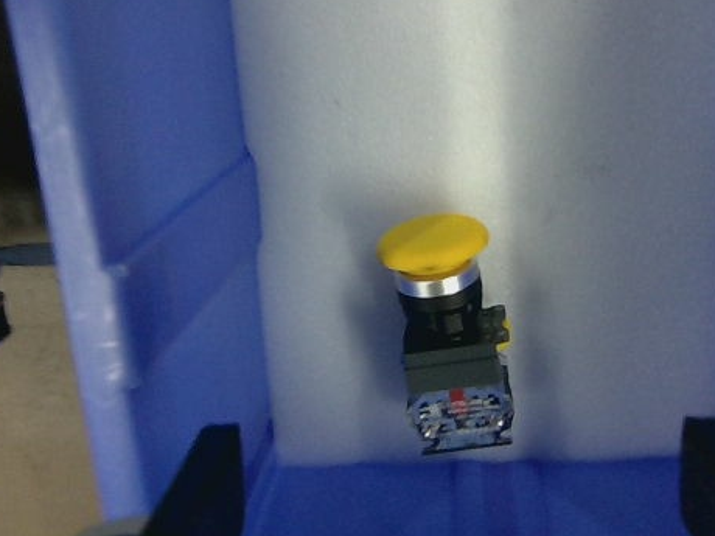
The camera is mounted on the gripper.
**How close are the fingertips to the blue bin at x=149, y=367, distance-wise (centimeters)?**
I'd put it at 8.6 centimeters.

